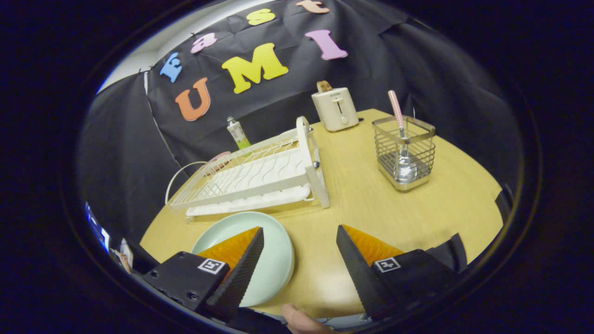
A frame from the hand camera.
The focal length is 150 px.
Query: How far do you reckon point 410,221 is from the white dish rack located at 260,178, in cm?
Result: Straight line: 36.1 centimetres.
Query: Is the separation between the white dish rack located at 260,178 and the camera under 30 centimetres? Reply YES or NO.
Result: NO
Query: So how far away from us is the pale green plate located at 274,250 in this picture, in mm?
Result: The pale green plate located at 274,250 sits about 184 millimetres away.
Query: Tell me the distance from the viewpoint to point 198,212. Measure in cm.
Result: Roughly 29.2 centimetres.
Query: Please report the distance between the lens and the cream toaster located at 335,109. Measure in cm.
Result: About 46.8 centimetres.
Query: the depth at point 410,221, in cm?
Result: Somewhere near 15.8 centimetres.
